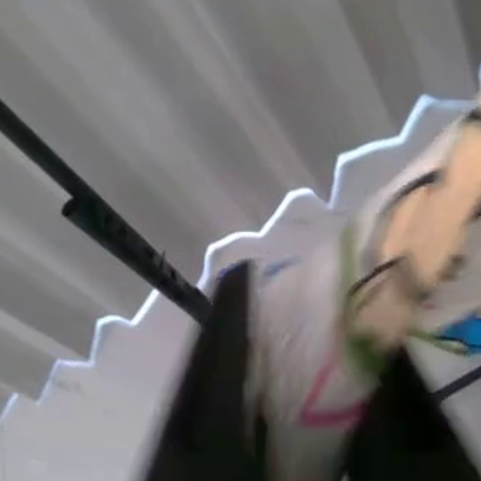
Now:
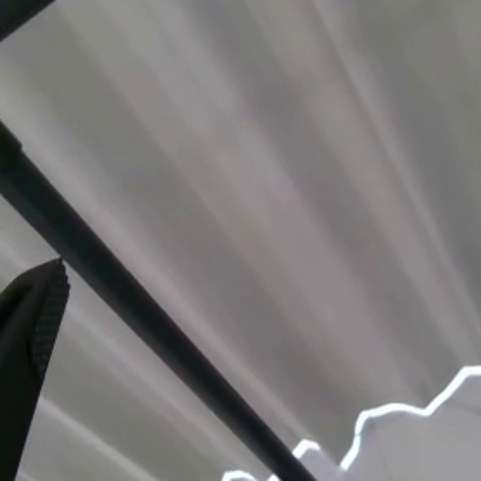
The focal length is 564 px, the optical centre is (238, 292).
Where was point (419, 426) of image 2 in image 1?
[257, 247]
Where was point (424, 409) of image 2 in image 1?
[261, 232]
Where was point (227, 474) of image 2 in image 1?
[99, 321]
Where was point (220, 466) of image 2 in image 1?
[90, 313]
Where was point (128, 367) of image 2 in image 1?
out of view
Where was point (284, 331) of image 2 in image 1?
[123, 169]
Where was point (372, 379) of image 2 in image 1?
[212, 211]
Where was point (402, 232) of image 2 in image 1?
[210, 62]
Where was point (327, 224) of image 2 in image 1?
[141, 58]
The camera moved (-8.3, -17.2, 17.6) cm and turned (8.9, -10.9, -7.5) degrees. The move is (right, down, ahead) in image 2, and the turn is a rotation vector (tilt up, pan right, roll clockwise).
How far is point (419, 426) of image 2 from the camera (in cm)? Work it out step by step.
In image 1: (257, 247)
Lens distortion: small
With the camera's turn undone = (257, 247) rotated by (-8.9, 10.9, 7.5) degrees = (366, 345)
Parallax in y = 345 - 426 = -81 px
Pixels from centre = 345 - 292 = 53 px
Depth = (focal length * move down - pixels from centre * move ahead) / parallax = (564 * (-17.2) - 53 * 17.6) / (-81) = (-9700.8 - 932.8) / (-81) = -10633.6 / (-81) = 131.3 cm
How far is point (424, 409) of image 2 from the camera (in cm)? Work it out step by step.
In image 1: (261, 232)
Lens distortion: small
With the camera's turn undone = (261, 232) rotated by (-8.9, 10.9, 7.5) degrees = (372, 330)
Parallax in y = 330 - 409 = -79 px
Pixels from centre = 330 - 292 = 38 px
Depth = (focal length * move down - pixels from centre * move ahead) / parallax = (564 * (-17.2) - 38 * 17.6) / (-79) = (-9700.8 - 668.8) / (-79) = -10369.6 / (-79) = 131.3 cm
